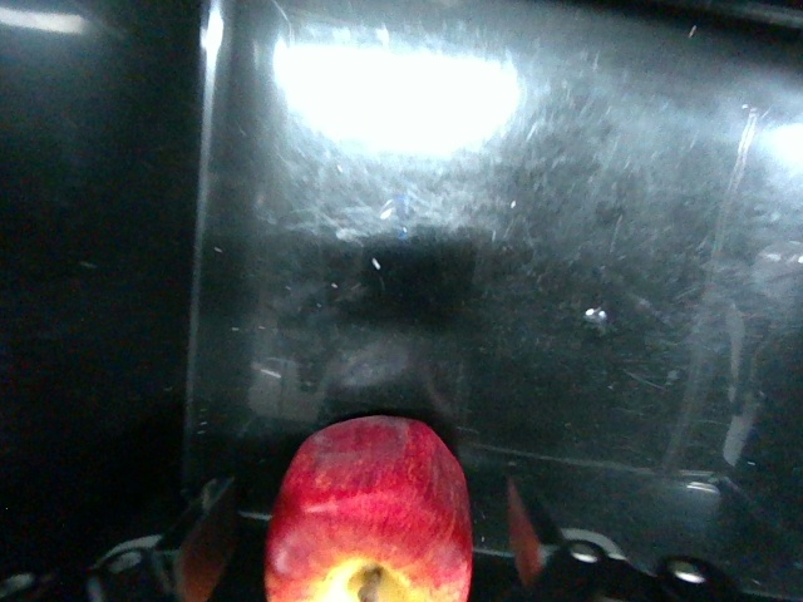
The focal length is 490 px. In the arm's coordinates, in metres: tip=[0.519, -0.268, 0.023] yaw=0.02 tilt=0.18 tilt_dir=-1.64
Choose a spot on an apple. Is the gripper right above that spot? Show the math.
Apple: at (369, 514)
Spot straight below the gripper: (374, 490)
Offset right in the image ≈ 0.001 m
Offset up in the image ≈ 0.010 m, ignoring height (the point only appears below the landing spot because of the viewpoint)
Image right, in the arm's axes = (cos(yaw), sin(yaw)) = (cos(0.02), sin(0.02)) = (1.000, 0.020)
Image up, in the arm's axes = (-sin(yaw), cos(yaw)) = (-0.020, 1.000)
Move = offset right × image right + offset up × image up = 0.001 × (1.000, 0.020) + 0.010 × (-0.020, 1.000) = (0.001, 0.010) m
New position = tip + move = (0.519, -0.268) + (0.001, 0.010) = (0.520, -0.258) m
Distance to move = √(0.001² + 0.010²) = 0.010 m
Lined up (within 0.02 m)? 0.010 < 0.02, so yes
